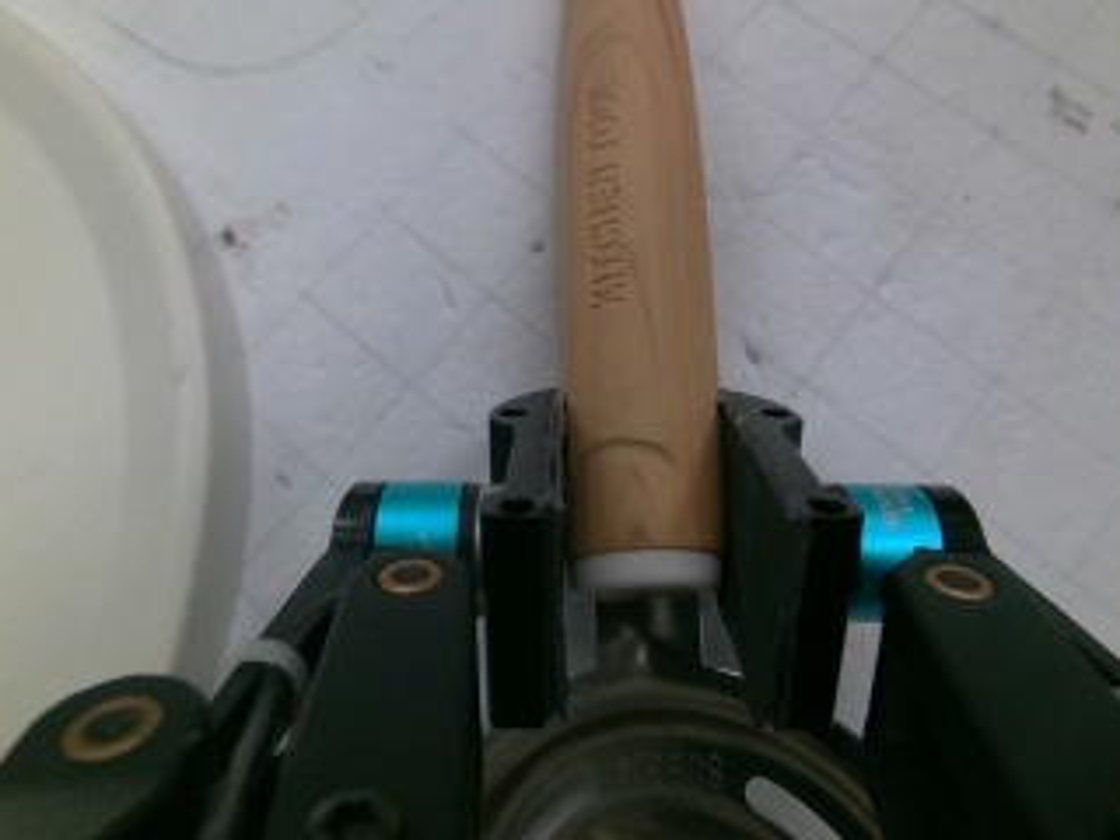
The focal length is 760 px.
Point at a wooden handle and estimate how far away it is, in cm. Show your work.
Pixel: (631, 271)
Endpoints: (561, 279), (708, 274)
Size in pixels = √((708 - 561)² + (279 - 274)²) = 147 px
Physical size ≈ 1.8 cm
Distance = focal length · physical size / size in pixels = 760 · 1.8 / 147 = 9.3 cm
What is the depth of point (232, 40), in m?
0.140
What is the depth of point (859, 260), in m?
0.125
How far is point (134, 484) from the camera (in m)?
0.107
